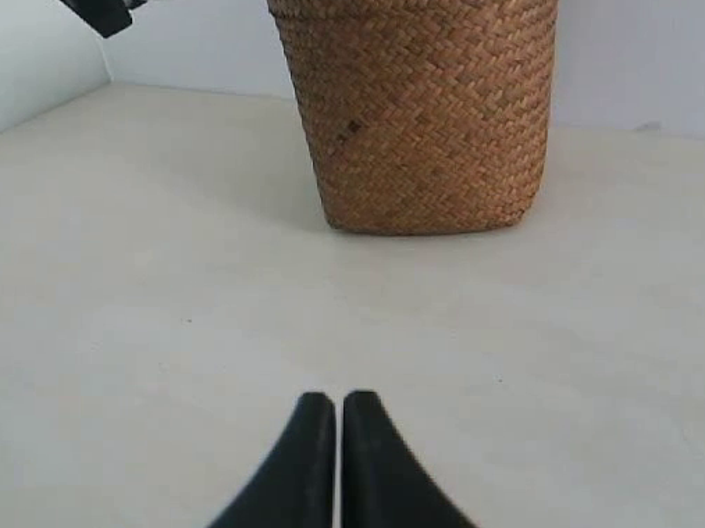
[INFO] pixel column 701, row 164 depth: 59 cm
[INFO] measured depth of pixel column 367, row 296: 51 cm
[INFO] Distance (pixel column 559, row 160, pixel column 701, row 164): 12 cm
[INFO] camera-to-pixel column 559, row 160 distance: 64 cm
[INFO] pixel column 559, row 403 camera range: 39 cm
